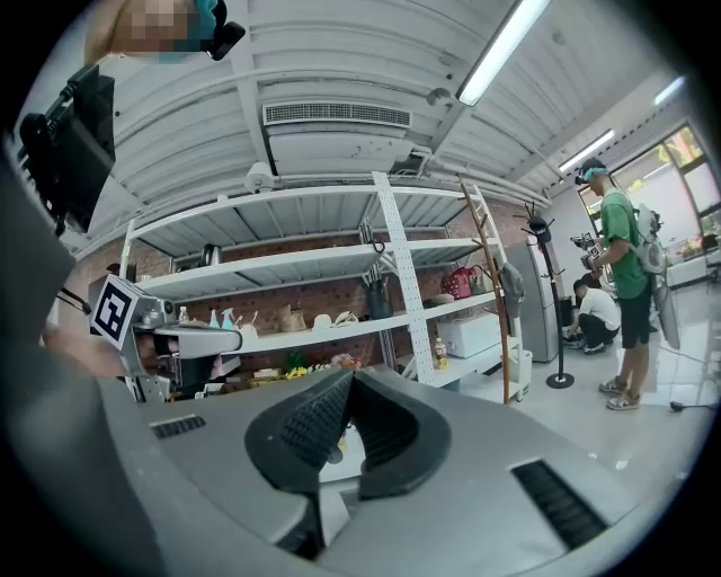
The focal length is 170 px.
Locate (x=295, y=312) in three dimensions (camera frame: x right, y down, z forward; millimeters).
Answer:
(-396, 156, 1063)

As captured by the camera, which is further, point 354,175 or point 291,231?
point 354,175

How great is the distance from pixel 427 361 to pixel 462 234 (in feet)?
5.82

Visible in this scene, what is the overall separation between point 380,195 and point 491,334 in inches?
50.87

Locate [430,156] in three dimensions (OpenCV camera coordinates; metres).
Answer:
(0.810, -1.453, 1.501)

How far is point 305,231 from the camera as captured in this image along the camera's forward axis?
4.686ft

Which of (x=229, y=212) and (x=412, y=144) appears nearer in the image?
(x=229, y=212)

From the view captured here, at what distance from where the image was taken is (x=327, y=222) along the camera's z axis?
1365mm

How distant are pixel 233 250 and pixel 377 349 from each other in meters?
1.64

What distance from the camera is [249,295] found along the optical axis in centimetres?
136.4

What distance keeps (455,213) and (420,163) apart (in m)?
0.69

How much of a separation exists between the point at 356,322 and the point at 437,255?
0.99 m

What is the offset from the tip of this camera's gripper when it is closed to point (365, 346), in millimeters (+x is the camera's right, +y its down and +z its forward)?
(85, 467, 1375)

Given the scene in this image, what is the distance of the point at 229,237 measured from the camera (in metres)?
1.20

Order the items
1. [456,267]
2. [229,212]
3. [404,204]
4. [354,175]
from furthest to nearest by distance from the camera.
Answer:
1. [456,267]
2. [354,175]
3. [404,204]
4. [229,212]

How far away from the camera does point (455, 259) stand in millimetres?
1705

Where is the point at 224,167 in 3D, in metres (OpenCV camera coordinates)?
(-1.492, -1.373, 1.388)

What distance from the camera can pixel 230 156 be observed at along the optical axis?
50.58 inches

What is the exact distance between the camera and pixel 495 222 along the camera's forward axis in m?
2.15

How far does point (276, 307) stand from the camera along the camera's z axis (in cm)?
139.7

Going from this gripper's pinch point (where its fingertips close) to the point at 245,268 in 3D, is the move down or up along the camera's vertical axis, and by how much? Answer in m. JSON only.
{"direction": "up", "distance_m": 0.155}

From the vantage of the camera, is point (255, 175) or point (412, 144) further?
point (412, 144)

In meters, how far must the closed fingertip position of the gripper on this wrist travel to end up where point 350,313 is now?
0.86

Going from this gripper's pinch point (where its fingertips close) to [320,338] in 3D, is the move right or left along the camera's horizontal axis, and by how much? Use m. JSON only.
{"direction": "left", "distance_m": 0.169}

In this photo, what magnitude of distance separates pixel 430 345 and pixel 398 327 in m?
0.41

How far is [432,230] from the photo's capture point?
5.791ft

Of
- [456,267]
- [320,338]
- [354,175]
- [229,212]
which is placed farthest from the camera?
[456,267]
